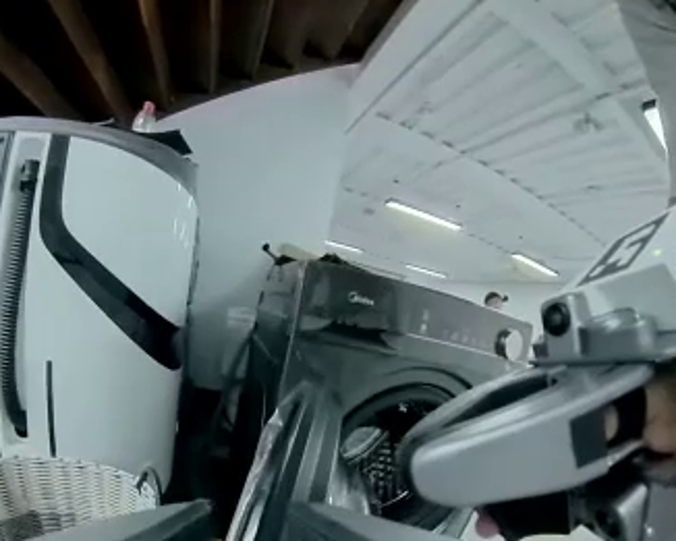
### Need depth of the spot at (150, 148) from the camera. Report lengths in metres.
Roughly 0.55m from the viewpoint.

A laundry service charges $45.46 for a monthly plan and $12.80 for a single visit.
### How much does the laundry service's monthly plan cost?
$45.46

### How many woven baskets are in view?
One

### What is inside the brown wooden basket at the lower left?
The basket at the lower left is white and woven, not brown wood.

### Please report the distance between the lens and the grey front-loading machine at (448, 343). Report lengths in metres.
Approximately 0.62m.

### Is the spot at (477, 173) more distant from the camera than 9m? Yes or no?
no

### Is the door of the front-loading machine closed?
No, its round door opening is uncovered and the drum inside can be seen.

